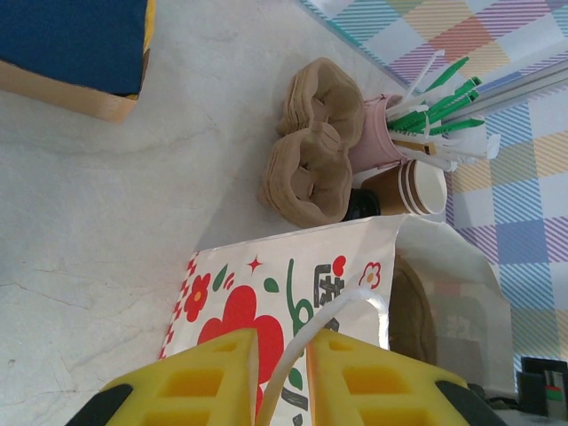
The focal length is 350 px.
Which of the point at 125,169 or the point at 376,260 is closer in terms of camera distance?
the point at 376,260

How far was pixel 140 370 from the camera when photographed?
0.222ft

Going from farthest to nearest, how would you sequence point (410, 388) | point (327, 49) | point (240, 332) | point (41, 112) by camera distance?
point (327, 49) > point (41, 112) > point (240, 332) > point (410, 388)

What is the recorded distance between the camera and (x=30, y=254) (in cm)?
28.9

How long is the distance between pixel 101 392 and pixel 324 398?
40 millimetres

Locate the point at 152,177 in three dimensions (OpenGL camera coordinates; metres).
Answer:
(-0.133, 0.039, -0.366)

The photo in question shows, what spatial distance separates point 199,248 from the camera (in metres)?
0.39

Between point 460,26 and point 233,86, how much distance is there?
46.3cm

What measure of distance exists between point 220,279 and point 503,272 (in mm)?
688

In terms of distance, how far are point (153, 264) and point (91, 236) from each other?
63 millimetres

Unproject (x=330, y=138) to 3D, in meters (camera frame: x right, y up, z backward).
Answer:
(0.064, 0.093, -0.430)

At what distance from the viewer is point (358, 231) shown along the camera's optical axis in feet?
0.59

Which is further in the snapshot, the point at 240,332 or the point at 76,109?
the point at 76,109

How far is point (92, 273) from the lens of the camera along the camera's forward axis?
0.32 metres

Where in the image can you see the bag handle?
(346, 297)

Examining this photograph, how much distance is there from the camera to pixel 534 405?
15.9 centimetres

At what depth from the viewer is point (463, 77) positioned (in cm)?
76.5

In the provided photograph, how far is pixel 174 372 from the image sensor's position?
0.07 meters
